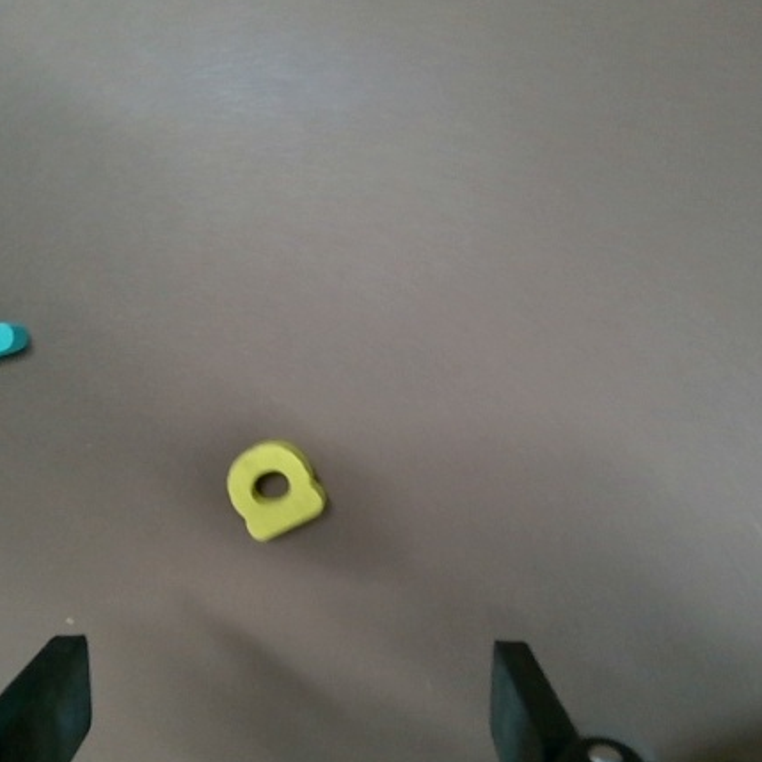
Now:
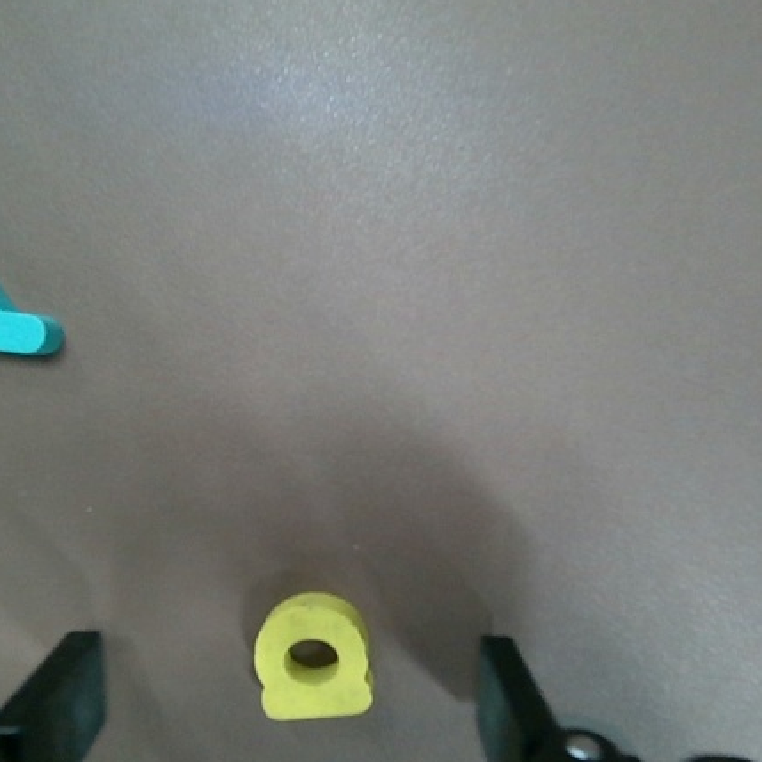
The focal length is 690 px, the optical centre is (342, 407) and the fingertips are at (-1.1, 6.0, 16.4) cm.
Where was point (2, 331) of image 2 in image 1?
out of view
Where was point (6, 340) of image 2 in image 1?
out of view
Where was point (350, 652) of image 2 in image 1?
[294, 471]
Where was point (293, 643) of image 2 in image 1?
[256, 478]
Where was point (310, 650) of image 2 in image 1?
[273, 485]
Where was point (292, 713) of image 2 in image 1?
[270, 531]
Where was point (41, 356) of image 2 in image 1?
[16, 352]
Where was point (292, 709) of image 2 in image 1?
[270, 528]
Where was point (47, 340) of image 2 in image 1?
[15, 337]
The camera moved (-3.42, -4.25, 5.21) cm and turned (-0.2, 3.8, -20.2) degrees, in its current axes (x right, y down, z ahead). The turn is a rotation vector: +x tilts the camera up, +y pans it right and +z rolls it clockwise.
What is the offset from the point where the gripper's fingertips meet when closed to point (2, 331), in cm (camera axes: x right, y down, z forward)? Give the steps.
Same point in image 1: out of view, so can't triangulate
Depth ≈ 14.4 cm
Right of the camera = (x - centre x) × depth / focal length = (2 - 342) × 14.4 / 690 = -7.1 cm
Down from the camera = (y - centre y) × depth / focal length = (331 - 407) × 14.4 / 690 = -1.6 cm
From the fingertips = (right, down, depth) - fingertips = (-7.1, -1.6, 14.4) - (-1.1, 6.0, 16.4) = (-6.0, -7.6, -2.0) cm
Between the fingers? no
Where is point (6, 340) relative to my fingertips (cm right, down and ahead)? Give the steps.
Same point in image 1: out of view, so can't triangulate
Depth ≈ 14.4 cm
Right of the camera = (x - centre x) × depth / focal length = (6 - 342) × 14.4 / 690 = -7.0 cm
Down from the camera = (y - centre y) × depth / focal length = (340 - 407) × 14.4 / 690 = -1.4 cm
From the fingertips = (right, down, depth) - fingertips = (-7.0, -1.4, 14.4) - (-1.1, 6.0, 16.4) = (-5.9, -7.4, -2.0) cm
Between the fingers? no
